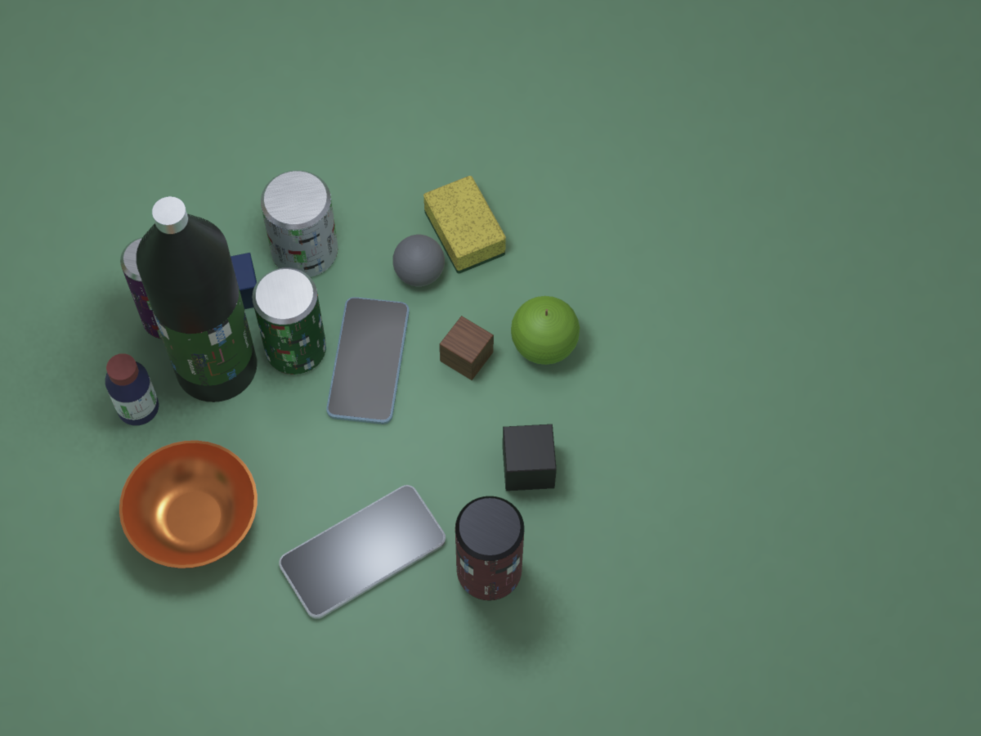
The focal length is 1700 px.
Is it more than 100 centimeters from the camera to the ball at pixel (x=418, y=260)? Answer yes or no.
yes
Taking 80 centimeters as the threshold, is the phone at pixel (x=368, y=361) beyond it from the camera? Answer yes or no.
yes
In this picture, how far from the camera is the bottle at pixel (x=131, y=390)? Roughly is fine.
approximately 173 centimeters
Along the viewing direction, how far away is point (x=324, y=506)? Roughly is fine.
approximately 176 centimeters
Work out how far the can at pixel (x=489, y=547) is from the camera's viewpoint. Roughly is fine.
approximately 161 centimeters
